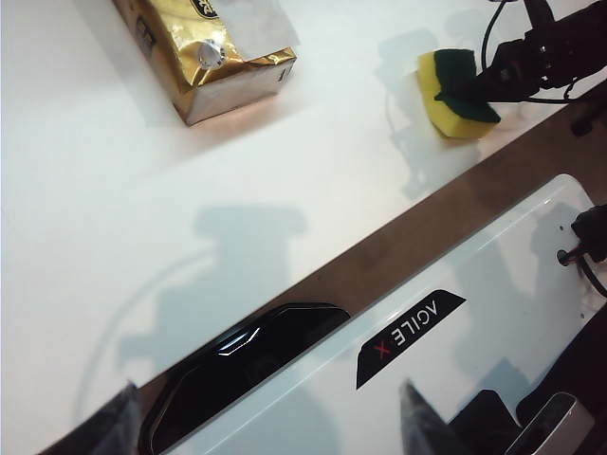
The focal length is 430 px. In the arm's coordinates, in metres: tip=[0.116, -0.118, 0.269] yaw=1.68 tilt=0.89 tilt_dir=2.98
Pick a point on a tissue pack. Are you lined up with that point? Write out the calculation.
Tissue pack: at (182, 37)
Where the gripper would land, going straight down: (187, 384)
Gap right in the image ≈ -0.038 m
Gap up in the image ≈ 0.249 m
Image right, in the arm's axes = (cos(yaw), sin(yaw)) = (cos(1.68), sin(1.68)) = (-0.109, 0.994)
Image up, in the arm's axes = (-sin(yaw), cos(yaw)) = (-0.994, -0.109)
Move = gap right × image right + gap up × image up = -0.038 × (-0.109, 0.994) + 0.249 × (-0.994, -0.109) = (-0.243, -0.065) m
Goal = tip + move = (0.116, -0.118) + (-0.243, -0.065) = (-0.127, -0.183) m
Length of the move = √((-0.243)² + (-0.065)²) = 0.252 m
Lined up (within 0.02 m)? 0.252 ≥ 0.02, so no
